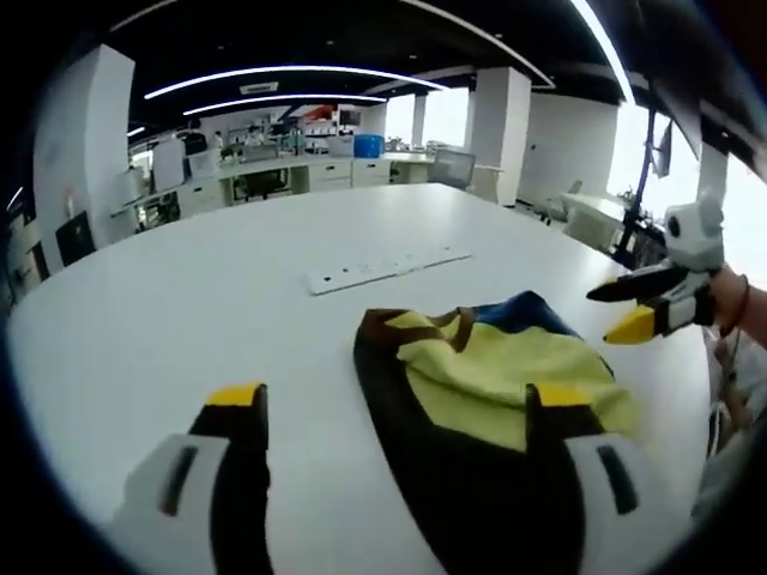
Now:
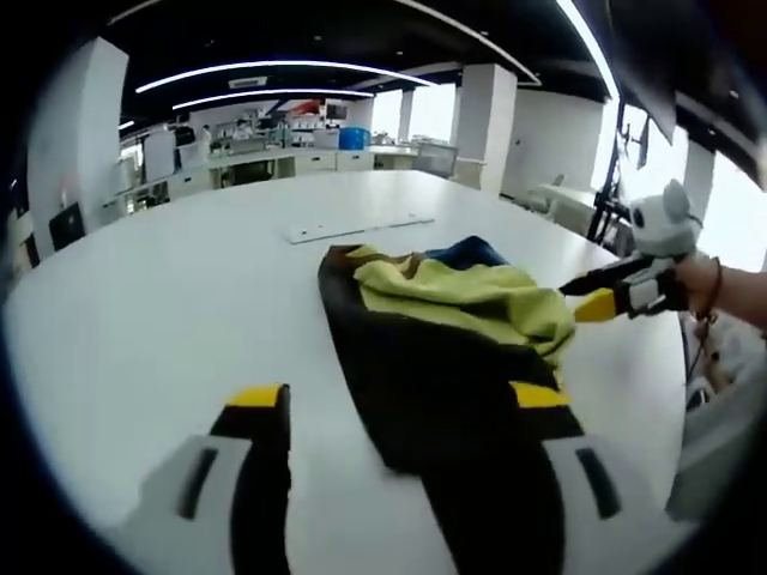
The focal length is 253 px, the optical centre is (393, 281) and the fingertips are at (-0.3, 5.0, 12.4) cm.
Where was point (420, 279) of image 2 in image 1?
[473, 354]
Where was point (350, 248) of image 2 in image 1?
[390, 314]
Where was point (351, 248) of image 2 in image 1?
[391, 314]
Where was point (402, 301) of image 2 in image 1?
[459, 395]
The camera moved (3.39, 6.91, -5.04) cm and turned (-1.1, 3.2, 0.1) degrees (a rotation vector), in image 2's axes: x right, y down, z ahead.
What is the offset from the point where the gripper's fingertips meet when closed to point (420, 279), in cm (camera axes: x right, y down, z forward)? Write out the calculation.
Match in image 1: (473, 354)
Lens distortion: small
Corrected for the turn = (473, 354) rotated by (1.1, -3.2, -0.1) degrees = (457, 348)
Disparity in y = 348 - 279 = 69 px
Pixels from centre = 348 - 281 = 67 px
Depth = (focal length * move down - pixels from centre * move ahead) / disparity = (253 * 6.91 - 67 * (-5.04)) / 69 = (1748.23 - (-337.68)) / 69 = 2085.91 / 69 = 30.2 cm
Right of the camera = (x - centre x) * depth / focal length = (420 - 393) * 30.2 / 253 = 3.2 cm
Down from the camera = (y - centre y) * depth / focal length = (279 - 281) * 30.2 / 253 = -0.2 cm
Offset = (right, down, depth) - fingertips = (3.2, -0.2, 30.2) - (-0.3, 5.0, 12.4) = (3.5, -5.2, 17.8) cm
Would the fingertips close on that exact spot? no
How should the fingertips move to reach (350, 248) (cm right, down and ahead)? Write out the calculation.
Match in image 1: (390, 314)
Lens distortion: small
Corrected for the turn = (390, 314) rotated by (1.1, -3.2, -0.1) degrees = (376, 309)
Disparity in y = 309 - 248 = 61 px
Pixels from centre = 309 - 281 = 28 px
Depth = (focal length * move down - pixels from centre * move ahead) / disparity = (253 * 6.91 - 28 * (-5.04)) / 61 = (1748.23 - (-141.12)) / 61 = 1889.35 / 61 = 31.0 cm
Right of the camera = (x - centre x) * depth / focal length = (350 - 393) * 31.0 / 253 = -5.3 cm
Down from the camera = (y - centre y) * depth / focal length = (248 - 281) * 31.0 / 253 = -4.0 cm
Offset = (right, down, depth) - fingertips = (-5.3, -4.0, 31.0) - (-0.3, 5.0, 12.4) = (-5.0, -9.0, 18.6) cm
Would the fingertips close on that exact spot? no
